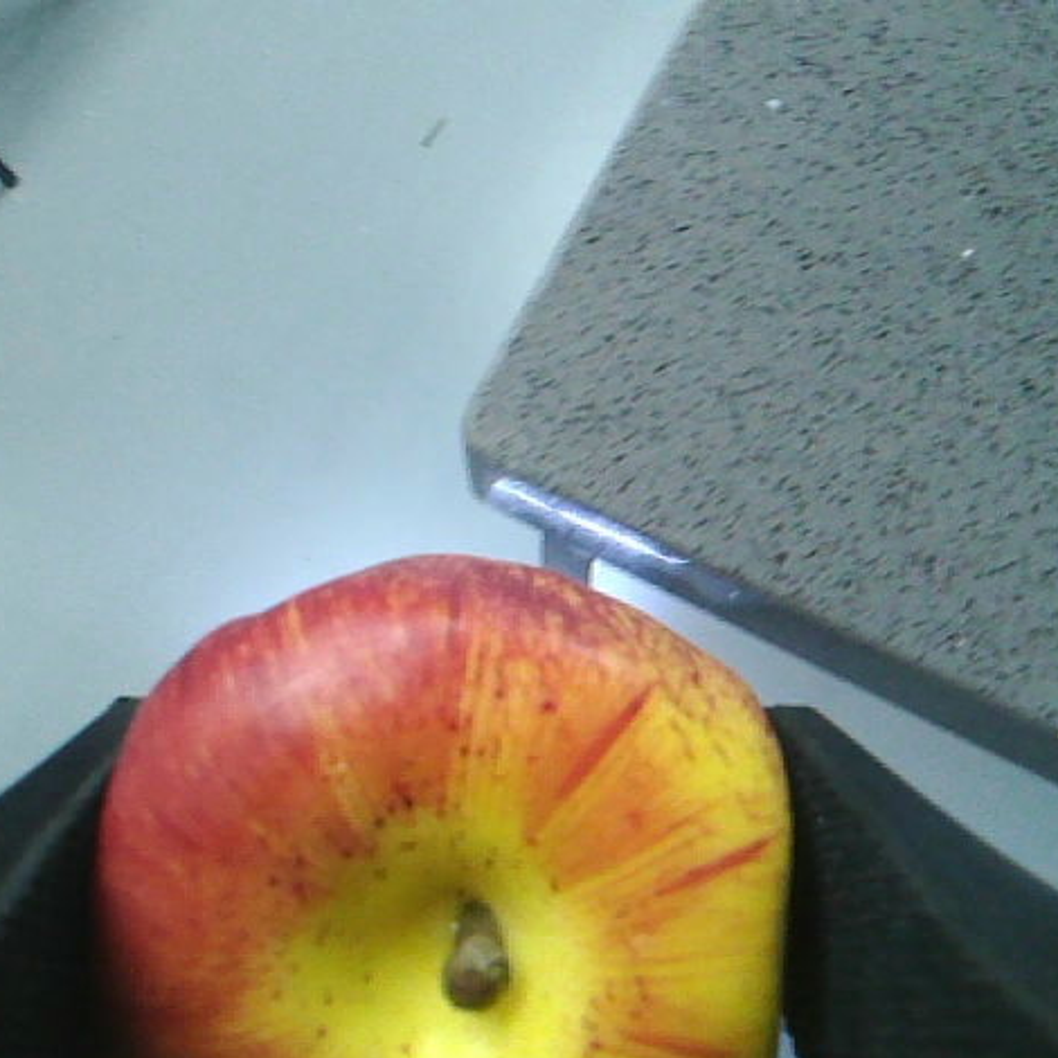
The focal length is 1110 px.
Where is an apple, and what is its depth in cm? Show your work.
Position in the image: (444, 822)
Edges: (102, 818), (788, 818)
Size in pixels = 788 - 102 = 686 px
Real size ≈ 5.9 cm
Distance from the camera = focal length * real size / size in pixels = 1110 * 5.9 / 686 = 9.5 cm
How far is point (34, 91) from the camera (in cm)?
138.1
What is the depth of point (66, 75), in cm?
138.6
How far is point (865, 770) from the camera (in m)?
0.099
